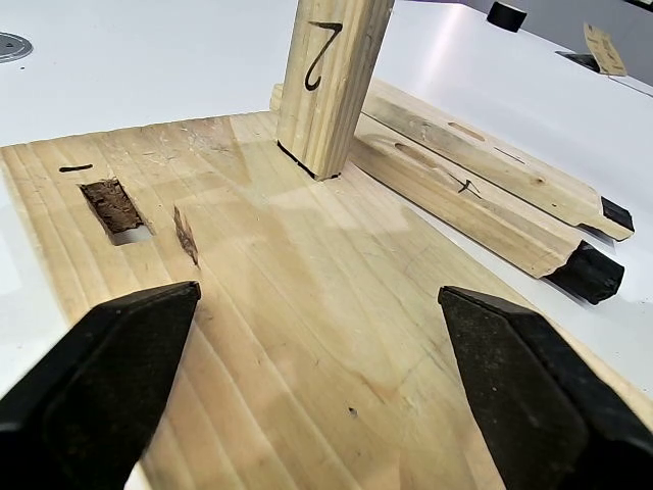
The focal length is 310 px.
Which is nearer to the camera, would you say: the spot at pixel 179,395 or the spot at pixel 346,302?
Pretty sure it's the spot at pixel 179,395.
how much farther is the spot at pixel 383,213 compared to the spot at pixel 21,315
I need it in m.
By about 0.050 meters.
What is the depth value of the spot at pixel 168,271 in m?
Looks like 0.103 meters.
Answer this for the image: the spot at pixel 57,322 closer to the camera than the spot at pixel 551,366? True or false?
False
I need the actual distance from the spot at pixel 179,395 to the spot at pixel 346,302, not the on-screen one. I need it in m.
Around 0.058 meters.
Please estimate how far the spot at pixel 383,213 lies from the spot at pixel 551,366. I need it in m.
It comes to 0.102 meters.
